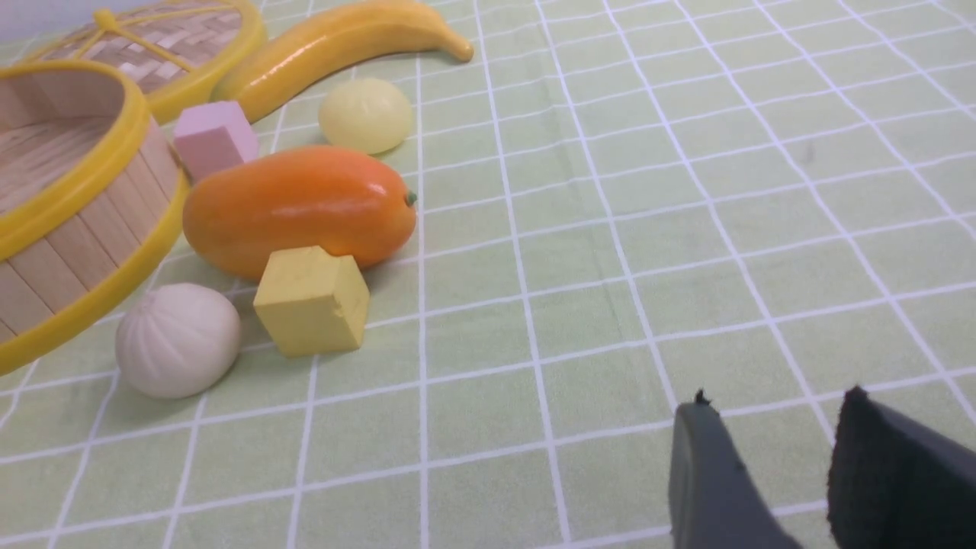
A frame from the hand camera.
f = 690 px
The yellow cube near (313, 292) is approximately 5.2 cm in width.
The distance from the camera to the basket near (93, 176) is 34.8 cm.
